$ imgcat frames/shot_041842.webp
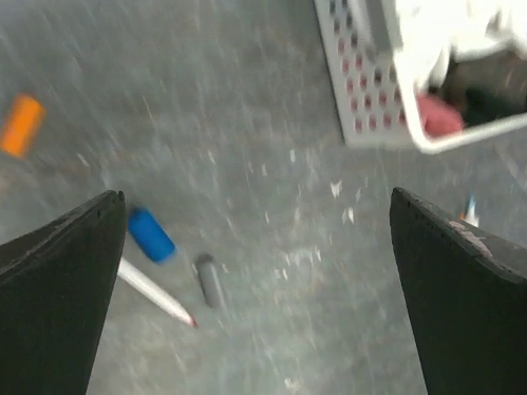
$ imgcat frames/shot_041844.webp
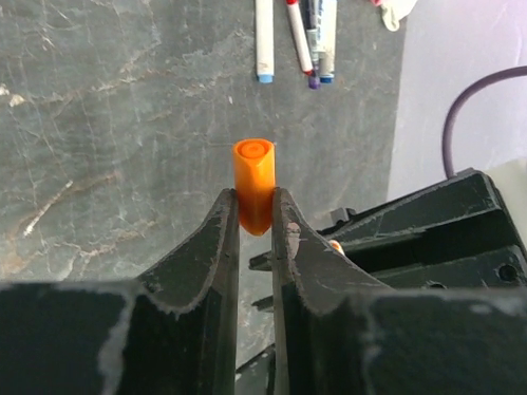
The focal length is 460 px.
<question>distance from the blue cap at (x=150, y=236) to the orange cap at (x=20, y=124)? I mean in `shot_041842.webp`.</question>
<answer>9 cm.</answer>
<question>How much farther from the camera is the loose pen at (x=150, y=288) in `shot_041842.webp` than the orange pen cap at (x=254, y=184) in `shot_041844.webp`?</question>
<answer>13 cm.</answer>
